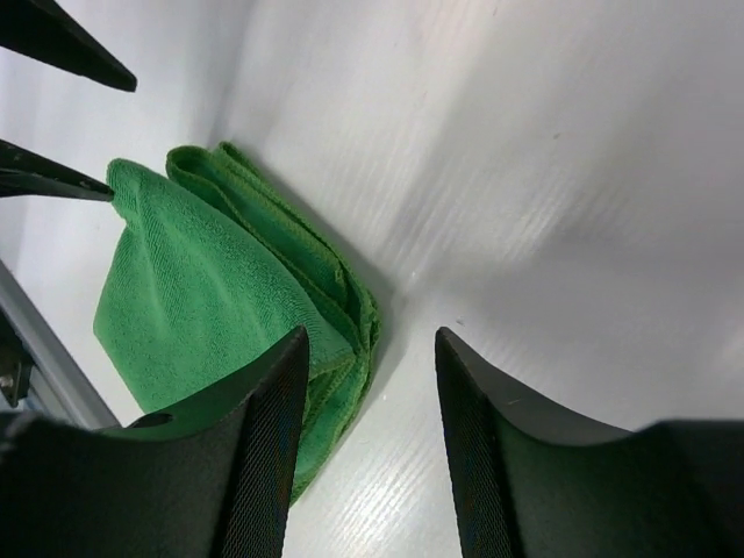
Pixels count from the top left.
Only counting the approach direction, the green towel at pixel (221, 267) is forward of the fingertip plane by 5 centimetres.
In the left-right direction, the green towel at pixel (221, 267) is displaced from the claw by 7 centimetres to the left.
